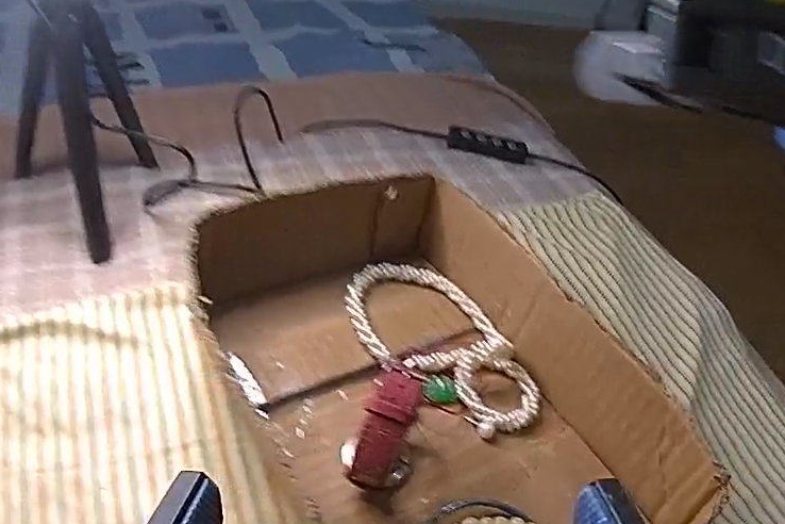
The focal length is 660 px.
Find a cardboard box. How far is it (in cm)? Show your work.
Position in the image: (273, 263)
Edges: (289, 484), (585, 312)
Size in pixels = √((585 - 289)² + (484 - 312)²) = 342 px
Actual size ≈ 17.6 cm
Depth = focal length · actual size / size in pixels = 660 · 17.6 / 342 = 34.0 cm
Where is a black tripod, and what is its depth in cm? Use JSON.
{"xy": [67, 27], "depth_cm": 33.1}
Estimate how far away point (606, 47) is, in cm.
15.4
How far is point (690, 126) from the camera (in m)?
1.600
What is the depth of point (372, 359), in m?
0.359
